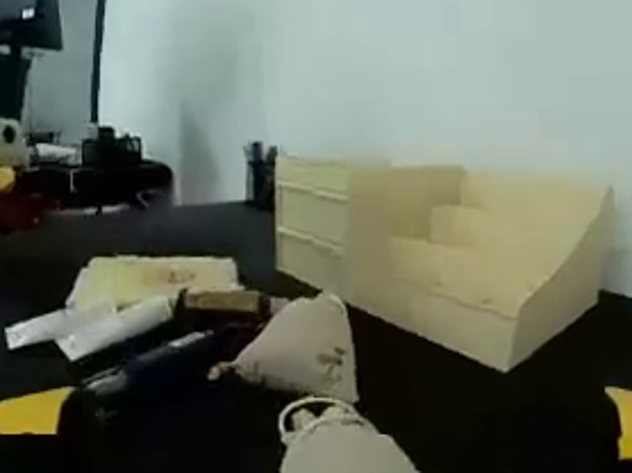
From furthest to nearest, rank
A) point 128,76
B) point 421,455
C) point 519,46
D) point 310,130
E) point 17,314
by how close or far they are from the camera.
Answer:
1. point 128,76
2. point 310,130
3. point 519,46
4. point 17,314
5. point 421,455

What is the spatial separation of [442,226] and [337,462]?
405mm

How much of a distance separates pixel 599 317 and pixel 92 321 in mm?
536

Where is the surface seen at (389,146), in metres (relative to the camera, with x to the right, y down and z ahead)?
(0.124, -0.150, 0.788)

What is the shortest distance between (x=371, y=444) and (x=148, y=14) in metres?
1.62

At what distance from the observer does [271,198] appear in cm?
105.1

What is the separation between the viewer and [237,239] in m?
0.79

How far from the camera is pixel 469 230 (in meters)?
0.54

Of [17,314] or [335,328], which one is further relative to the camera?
[17,314]

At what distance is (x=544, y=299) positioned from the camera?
0.40m

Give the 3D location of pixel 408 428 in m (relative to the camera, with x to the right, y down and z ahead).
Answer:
(0.062, 0.136, 0.314)

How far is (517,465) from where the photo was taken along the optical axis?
265 millimetres

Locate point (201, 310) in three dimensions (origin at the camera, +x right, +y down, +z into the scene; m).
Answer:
(-0.112, 0.073, 0.456)

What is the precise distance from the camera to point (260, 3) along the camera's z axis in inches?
39.06

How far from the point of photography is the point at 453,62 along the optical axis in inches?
26.30

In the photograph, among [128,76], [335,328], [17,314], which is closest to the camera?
[335,328]

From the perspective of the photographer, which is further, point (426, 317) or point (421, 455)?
point (426, 317)

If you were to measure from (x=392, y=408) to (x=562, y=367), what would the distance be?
0.552 feet

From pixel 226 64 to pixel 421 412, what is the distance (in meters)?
1.02

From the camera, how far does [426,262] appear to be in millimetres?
482

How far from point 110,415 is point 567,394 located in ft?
1.15

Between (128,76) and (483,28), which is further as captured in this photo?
(128,76)

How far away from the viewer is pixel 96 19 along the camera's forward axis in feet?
6.38
